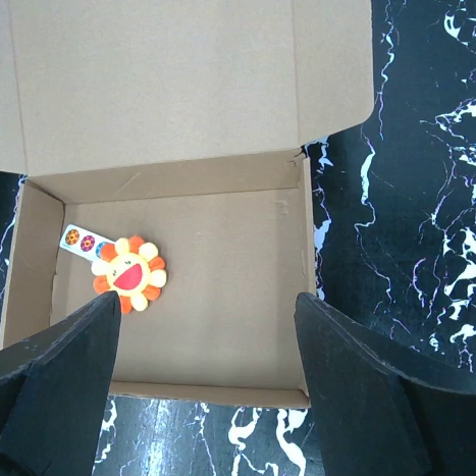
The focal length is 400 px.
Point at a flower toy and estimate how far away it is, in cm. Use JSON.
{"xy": [128, 269], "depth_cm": 36.4}
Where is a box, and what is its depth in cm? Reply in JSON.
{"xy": [156, 119], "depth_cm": 34.0}
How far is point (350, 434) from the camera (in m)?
0.090
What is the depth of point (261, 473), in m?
0.323
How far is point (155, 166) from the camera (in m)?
0.348
